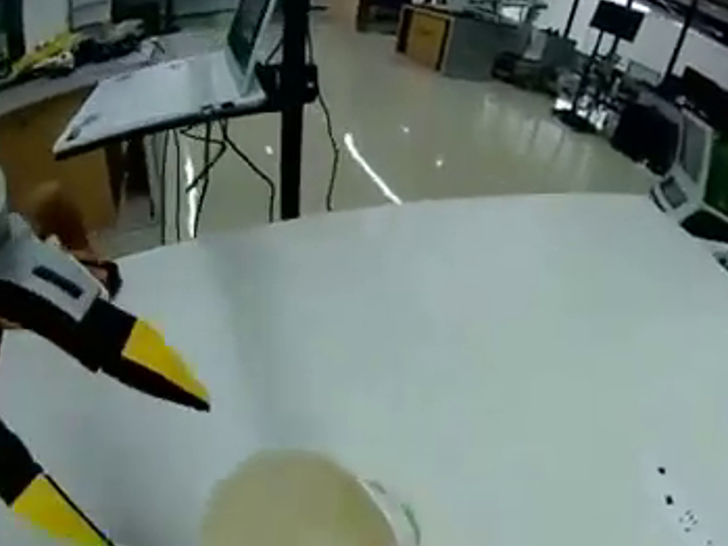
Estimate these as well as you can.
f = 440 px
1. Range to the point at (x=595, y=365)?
0.43 metres
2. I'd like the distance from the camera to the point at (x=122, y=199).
1.86 metres
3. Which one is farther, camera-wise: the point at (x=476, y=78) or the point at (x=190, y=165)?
the point at (x=476, y=78)
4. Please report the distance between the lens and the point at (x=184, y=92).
0.52 metres
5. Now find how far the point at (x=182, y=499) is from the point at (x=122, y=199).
1.96 metres
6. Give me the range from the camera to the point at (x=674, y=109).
2.88 metres
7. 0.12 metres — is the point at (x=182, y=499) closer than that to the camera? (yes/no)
no
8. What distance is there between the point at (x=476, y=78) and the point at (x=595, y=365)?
4.65 metres
